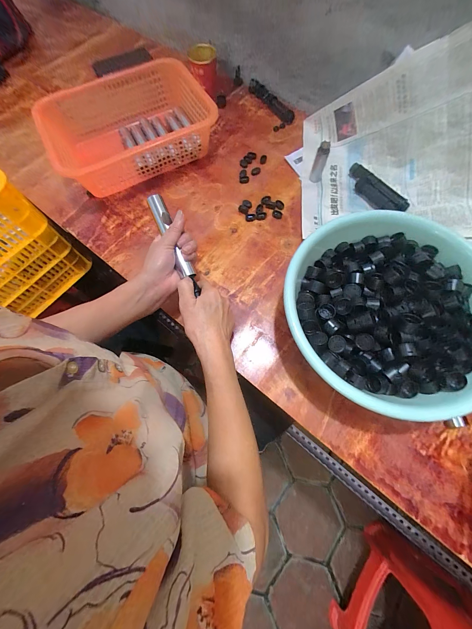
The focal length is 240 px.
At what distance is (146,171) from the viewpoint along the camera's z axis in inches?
20.51

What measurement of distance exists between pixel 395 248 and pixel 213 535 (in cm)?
44.0

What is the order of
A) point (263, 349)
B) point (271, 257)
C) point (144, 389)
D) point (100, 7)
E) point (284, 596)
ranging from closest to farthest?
1. point (144, 389)
2. point (263, 349)
3. point (271, 257)
4. point (100, 7)
5. point (284, 596)

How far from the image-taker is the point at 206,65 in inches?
21.23

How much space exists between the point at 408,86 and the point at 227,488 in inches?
26.90

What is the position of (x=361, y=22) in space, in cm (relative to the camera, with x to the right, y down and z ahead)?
(21.9, -51.0, 42.3)

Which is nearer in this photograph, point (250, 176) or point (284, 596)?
point (250, 176)

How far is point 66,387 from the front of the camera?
22.5 centimetres

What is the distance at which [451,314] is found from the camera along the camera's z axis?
1.119ft

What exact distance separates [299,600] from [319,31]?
4.958 feet

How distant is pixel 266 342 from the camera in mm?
417

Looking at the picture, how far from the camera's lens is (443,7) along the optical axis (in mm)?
365

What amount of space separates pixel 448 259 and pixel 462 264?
19mm

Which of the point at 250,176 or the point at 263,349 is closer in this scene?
the point at 263,349

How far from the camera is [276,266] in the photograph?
18.25 inches

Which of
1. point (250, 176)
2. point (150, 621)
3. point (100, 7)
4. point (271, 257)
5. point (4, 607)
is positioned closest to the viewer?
point (4, 607)

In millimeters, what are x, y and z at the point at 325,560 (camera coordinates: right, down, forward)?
(299, 825, 812)

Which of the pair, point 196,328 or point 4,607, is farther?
point 196,328

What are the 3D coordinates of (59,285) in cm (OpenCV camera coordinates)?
(-51.1, -8.3, 70.3)

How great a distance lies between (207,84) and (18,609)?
83.5cm

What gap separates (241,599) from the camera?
0.185 m

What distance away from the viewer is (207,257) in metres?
0.474

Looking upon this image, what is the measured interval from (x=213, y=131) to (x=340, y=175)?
0.327m
